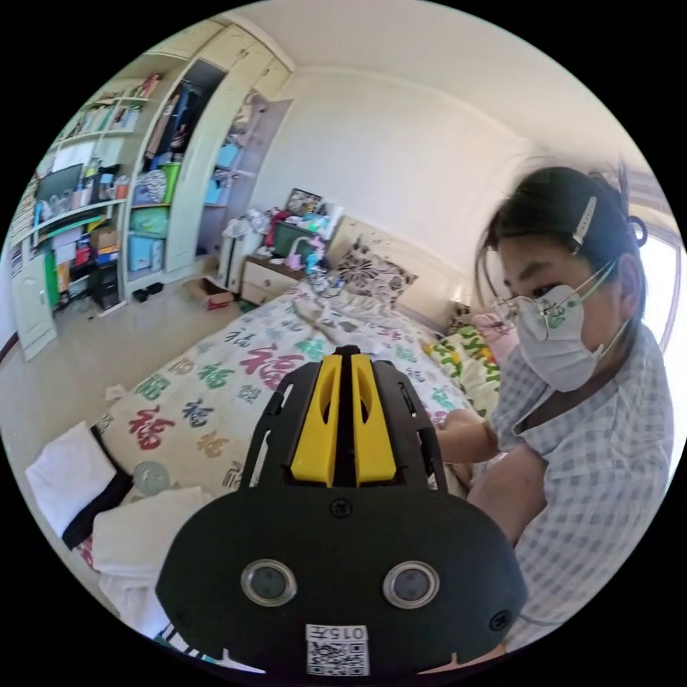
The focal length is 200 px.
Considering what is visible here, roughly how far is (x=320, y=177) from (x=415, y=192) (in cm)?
95.3

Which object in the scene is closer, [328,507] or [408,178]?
[328,507]

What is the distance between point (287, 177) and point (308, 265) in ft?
3.68

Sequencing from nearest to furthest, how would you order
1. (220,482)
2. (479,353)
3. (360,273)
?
1. (220,482)
2. (479,353)
3. (360,273)

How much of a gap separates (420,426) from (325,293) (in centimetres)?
139.7

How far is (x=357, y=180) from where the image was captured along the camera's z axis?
5.004 ft

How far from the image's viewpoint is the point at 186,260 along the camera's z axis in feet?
5.25

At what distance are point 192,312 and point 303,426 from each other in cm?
186.9

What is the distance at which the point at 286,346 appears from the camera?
80.4cm

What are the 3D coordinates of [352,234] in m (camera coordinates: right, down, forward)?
(0.052, -1.125, 1.745)

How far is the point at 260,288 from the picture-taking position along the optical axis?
1582 mm

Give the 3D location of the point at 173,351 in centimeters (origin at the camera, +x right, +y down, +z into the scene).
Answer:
(-114.7, 0.6, 102.6)

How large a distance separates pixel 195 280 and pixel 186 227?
569 mm

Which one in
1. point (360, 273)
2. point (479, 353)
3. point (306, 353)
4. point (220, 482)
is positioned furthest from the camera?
point (360, 273)

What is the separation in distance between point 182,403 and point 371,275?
1.52 metres

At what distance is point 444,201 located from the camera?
1.48 meters

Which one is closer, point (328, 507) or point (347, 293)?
point (328, 507)

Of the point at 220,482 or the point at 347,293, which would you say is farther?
the point at 347,293

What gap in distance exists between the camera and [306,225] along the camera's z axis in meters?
1.50

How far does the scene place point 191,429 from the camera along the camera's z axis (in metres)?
0.38

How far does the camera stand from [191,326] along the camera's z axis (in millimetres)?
1260

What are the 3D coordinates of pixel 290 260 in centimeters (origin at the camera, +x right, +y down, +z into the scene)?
(-47.4, -75.8, 155.0)

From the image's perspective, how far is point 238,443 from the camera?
412 millimetres
